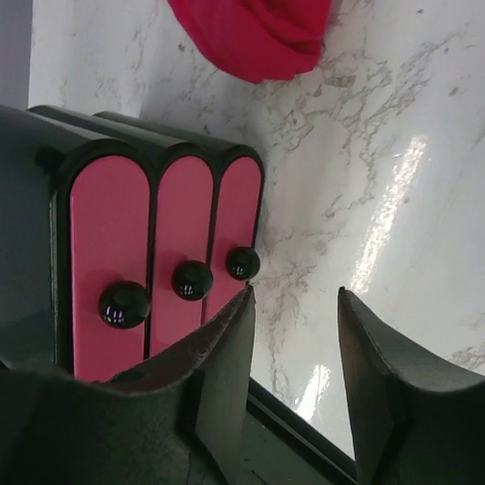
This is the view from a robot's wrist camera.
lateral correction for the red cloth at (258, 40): Left.
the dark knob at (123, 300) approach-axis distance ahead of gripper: 4.9 centimetres.
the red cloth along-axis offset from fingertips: 20.8 centimetres.
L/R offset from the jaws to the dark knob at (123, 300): Left: 10.6 centimetres.
